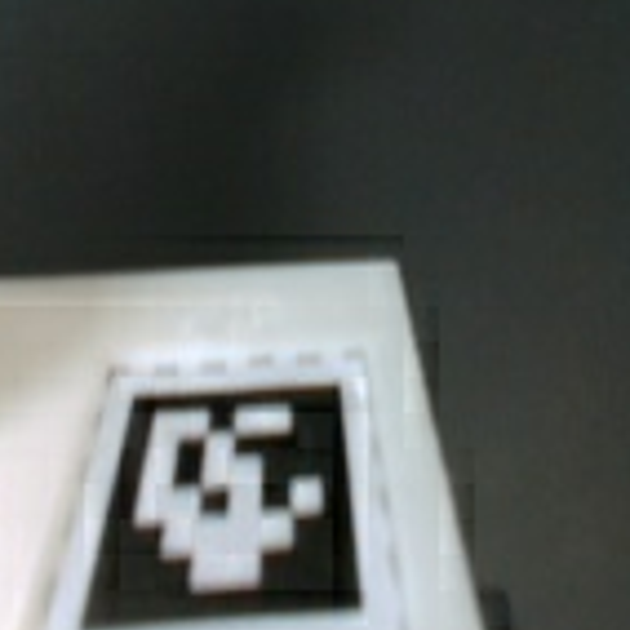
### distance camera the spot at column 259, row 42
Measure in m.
0.117 metres.

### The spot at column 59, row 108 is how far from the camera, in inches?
4.6 inches.

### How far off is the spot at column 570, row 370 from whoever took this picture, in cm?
13.6 centimetres.

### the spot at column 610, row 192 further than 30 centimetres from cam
No.

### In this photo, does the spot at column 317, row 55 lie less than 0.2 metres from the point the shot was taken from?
Yes.

